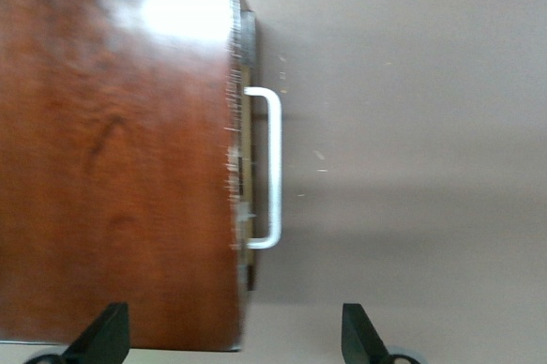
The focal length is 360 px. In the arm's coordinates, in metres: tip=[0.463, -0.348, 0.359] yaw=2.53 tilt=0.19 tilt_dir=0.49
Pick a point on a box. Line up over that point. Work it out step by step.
Box: pixel (106, 152)
Where the gripper would land: (273, 153)
Gap right in the image ≈ -0.136 m
Gap up in the image ≈ 0.043 m
Image right, in the arm's axes = (cos(yaw), sin(yaw)) = (cos(2.53), sin(2.53)) = (-0.819, 0.574)
Image up, in the arm's axes = (-sin(yaw), cos(yaw)) = (-0.574, -0.819)
Move = gap right × image right + gap up × image up = -0.136 × (-0.819, 0.574) + 0.043 × (-0.574, -0.819) = (0.087, -0.113) m
Goal = tip + move = (0.463, -0.348) + (0.087, -0.113) = (0.550, -0.461) m
Distance to move = √(0.087² + (-0.113)²) = 0.143 m
Lined up to begin with (within 0.02 m)? 0.143 ≥ 0.02, so no
